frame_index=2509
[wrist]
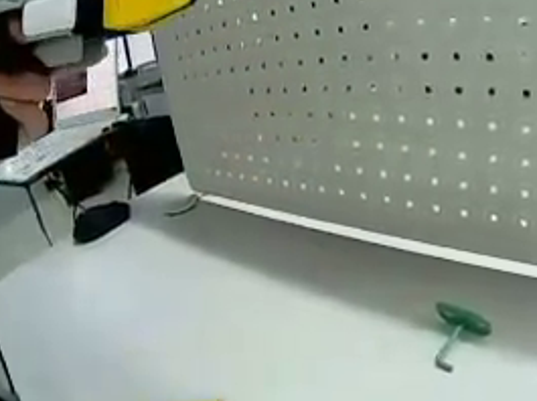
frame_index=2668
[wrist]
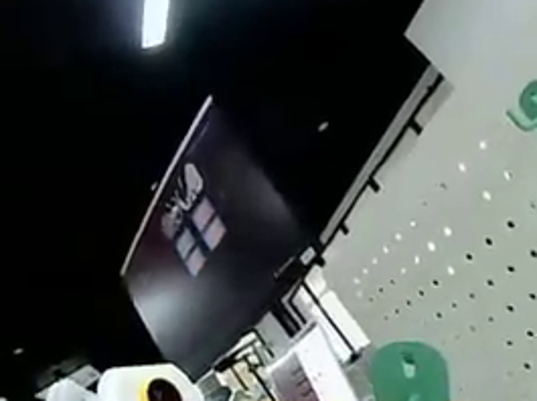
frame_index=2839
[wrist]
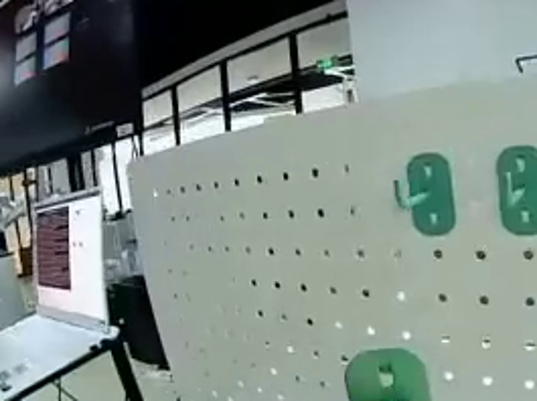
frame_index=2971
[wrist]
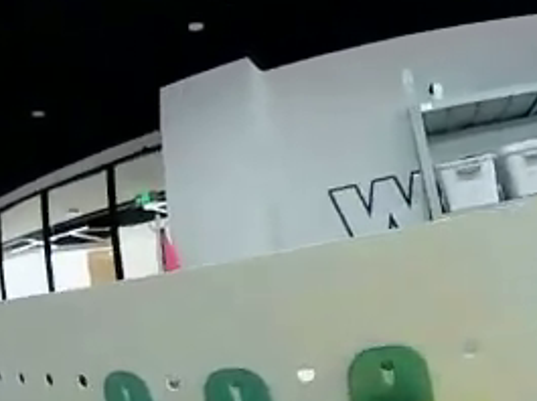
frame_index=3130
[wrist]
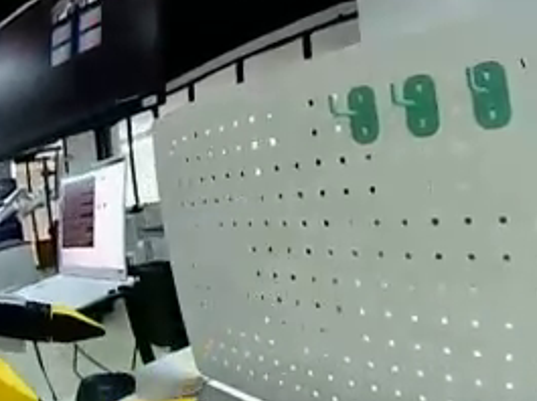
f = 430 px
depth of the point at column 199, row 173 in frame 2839 around 14.2 inches
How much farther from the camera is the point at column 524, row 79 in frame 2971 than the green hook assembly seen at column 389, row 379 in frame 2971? around 84.4 inches
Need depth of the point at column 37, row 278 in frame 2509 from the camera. around 21.0 inches
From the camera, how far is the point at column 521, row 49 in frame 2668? around 7.9 inches
